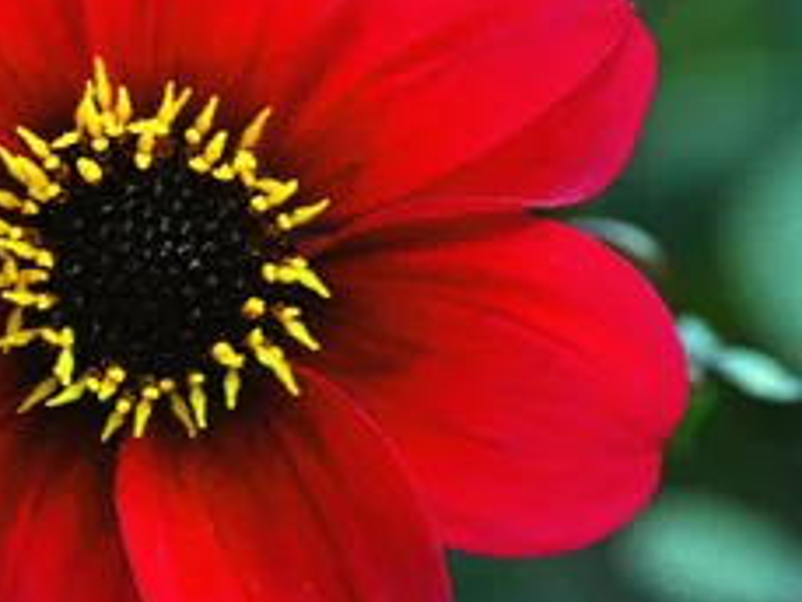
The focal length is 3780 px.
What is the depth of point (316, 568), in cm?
24.4
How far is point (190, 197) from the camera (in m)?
0.254
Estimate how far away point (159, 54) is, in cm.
25.1
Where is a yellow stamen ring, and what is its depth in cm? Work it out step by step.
Position in the image: (187, 260)
Endpoints: (26, 127), (239, 393)
Apparent size = sqrt((239 - 26)^2 + (393 - 127)^2) = 341 px
True size ≈ 2.3 cm
Depth = focal length * true size / apparent size = 3780 * 2.3 / 341 = 25.5 cm
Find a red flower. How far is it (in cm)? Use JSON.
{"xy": [141, 253], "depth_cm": 25.6}
